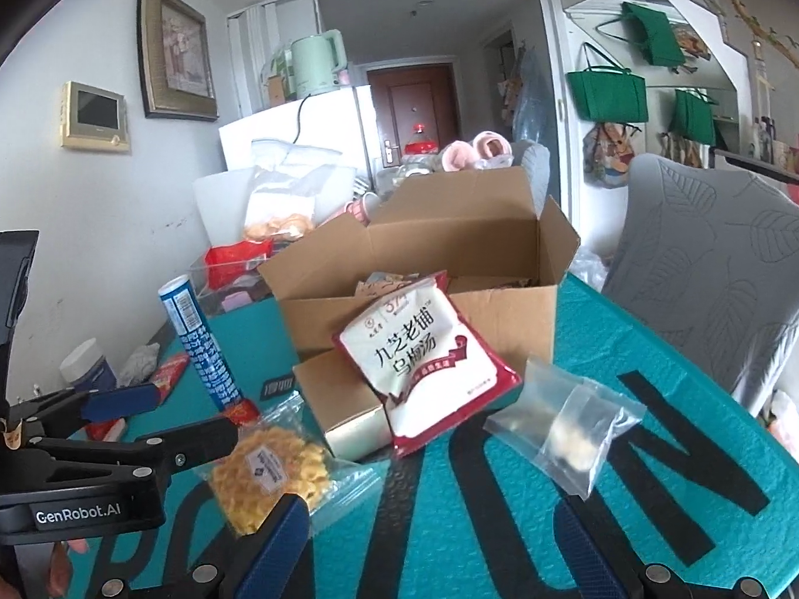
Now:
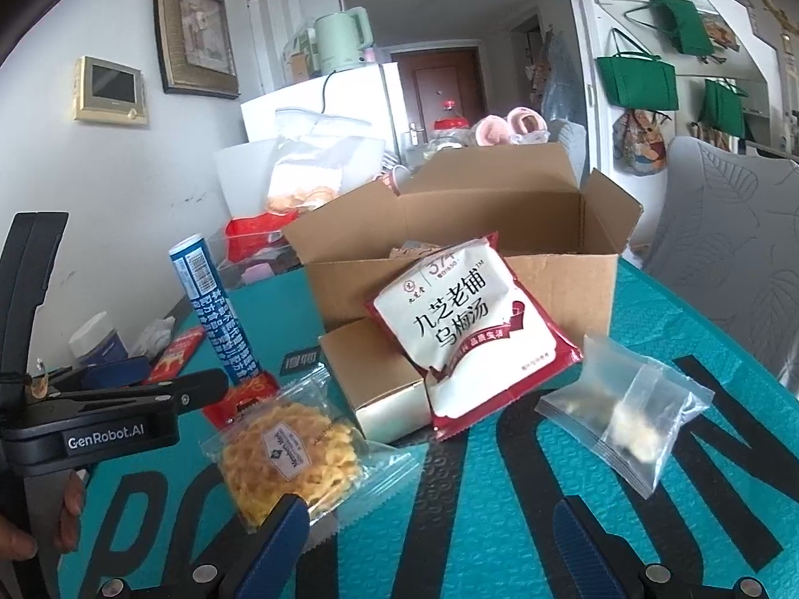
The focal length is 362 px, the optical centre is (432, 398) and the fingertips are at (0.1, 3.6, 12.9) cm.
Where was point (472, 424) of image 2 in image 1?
[427, 442]
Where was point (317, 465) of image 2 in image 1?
[293, 480]
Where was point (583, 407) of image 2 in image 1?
[525, 424]
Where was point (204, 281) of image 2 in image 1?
[190, 318]
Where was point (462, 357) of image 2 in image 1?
[415, 385]
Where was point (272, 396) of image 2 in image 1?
[254, 421]
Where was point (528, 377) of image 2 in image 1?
[473, 400]
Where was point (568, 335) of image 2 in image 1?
[509, 361]
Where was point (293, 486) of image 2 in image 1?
[276, 497]
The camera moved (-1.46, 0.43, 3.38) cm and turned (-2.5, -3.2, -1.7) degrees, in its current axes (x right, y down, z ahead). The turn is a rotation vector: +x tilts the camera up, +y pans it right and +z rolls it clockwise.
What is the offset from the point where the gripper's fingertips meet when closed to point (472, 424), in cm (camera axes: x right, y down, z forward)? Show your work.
Match in image 1: (427, 442)
Lens distortion: small
Without the rotation = (427, 442) rotated by (2.5, 3.2, 1.7) degrees = (446, 426)
Disparity in x = 446 - 472 = -26 px
Pixels from centre = 446 - 432 = 14 px
Depth = (focal length * move right - pixels from centre * move ahead) / disparity = (362 * (-1.46) - 14 * 3.38) / (-26) = (-528.52 - 47.32) / (-26) = -575.84 / (-26) = 22.1 cm
Right of the camera = (x - centre x) * depth / focal length = (472 - 432) * 22.1 / 362 = 2.4 cm
Down from the camera = (y - centre y) * depth / focal length = (424 - 398) * 22.1 / 362 = 1.6 cm
From the fingertips = (right, down, depth) - fingertips = (2.4, 1.6, 22.1) - (0.1, 3.6, 12.9) = (2.3, -2.0, 9.2) cm
Would closing now pinch that exact spot? no
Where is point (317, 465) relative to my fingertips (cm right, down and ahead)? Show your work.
Match in image 1: (293, 480)
Lens distortion: small
Without the rotation = (293, 480) rotated by (2.5, 3.2, 1.7) degrees = (315, 458)
Disparity in y = 458 - 465 = -7 px, too small to triangulate
Depth by eye ~ 18.9 cm
Right of the camera ~ -6.3 cm
Down from the camera ~ 3.7 cm
From the fingertips = (right, down, depth) - fingertips = (-6.3, 3.7, 18.9) - (0.1, 3.6, 12.9) = (-6.4, 0.1, 6.0) cm
Would closing now pinch that exact spot? no
